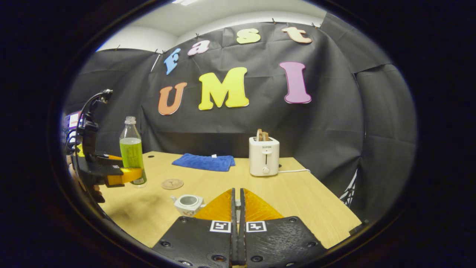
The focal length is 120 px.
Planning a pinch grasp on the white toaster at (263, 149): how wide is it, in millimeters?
129 millimeters

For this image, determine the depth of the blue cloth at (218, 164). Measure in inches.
26 inches

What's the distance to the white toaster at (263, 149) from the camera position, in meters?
0.48 meters

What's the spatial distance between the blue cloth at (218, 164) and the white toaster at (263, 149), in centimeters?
28 centimeters

